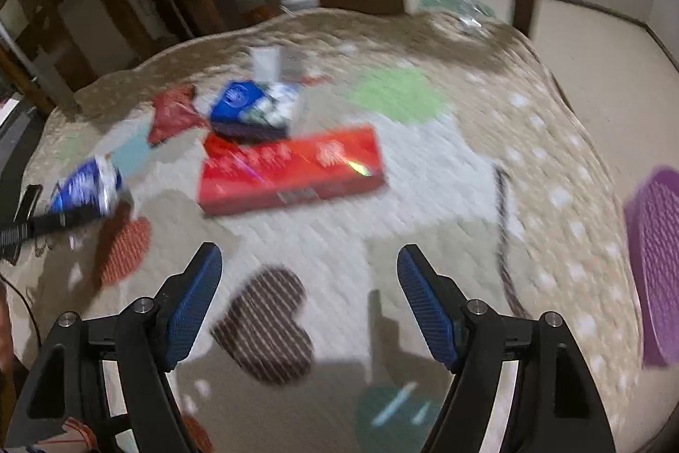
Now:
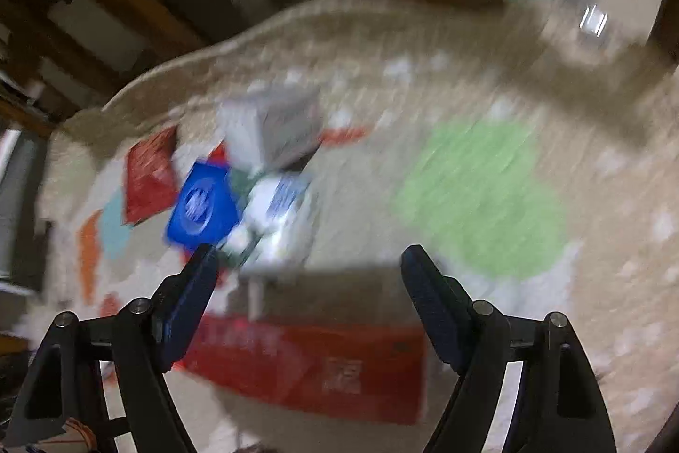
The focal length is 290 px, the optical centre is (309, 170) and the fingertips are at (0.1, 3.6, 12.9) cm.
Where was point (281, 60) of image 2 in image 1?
[280, 41]
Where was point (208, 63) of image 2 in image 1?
[233, 40]
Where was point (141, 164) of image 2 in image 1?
[172, 100]
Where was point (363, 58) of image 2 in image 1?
[327, 43]
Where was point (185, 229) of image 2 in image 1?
[226, 104]
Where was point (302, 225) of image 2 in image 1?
[298, 106]
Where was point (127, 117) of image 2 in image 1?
[157, 77]
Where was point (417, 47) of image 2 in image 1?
[357, 38]
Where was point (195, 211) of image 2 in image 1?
[237, 97]
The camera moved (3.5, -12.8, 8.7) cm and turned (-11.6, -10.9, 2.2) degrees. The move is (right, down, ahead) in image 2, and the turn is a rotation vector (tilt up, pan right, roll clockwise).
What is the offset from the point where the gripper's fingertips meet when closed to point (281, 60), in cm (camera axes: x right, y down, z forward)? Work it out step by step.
Match in image 1: (280, 41)
Lens distortion: too large to triangulate
Depth ≈ 17.9 cm
Right of the camera ≈ -1.8 cm
Down from the camera ≈ -7.1 cm
Offset = (right, down, depth) - fingertips = (-1.8, -7.1, 17.9) - (0.1, 3.6, 12.9) = (-1.9, -10.7, 5.0) cm
Is that point where the fingertips would close? no
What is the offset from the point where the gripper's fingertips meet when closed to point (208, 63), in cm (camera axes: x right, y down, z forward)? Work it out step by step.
Match in image 1: (233, 40)
Lens distortion: too large to triangulate
Depth ≈ 18.8 cm
Right of the camera ≈ -7.2 cm
Down from the camera ≈ -7.6 cm
Offset = (right, down, depth) - fingertips = (-7.2, -7.6, 18.8) - (0.1, 3.6, 12.9) = (-7.3, -11.2, 5.9) cm
Is that point where the fingertips would close? no
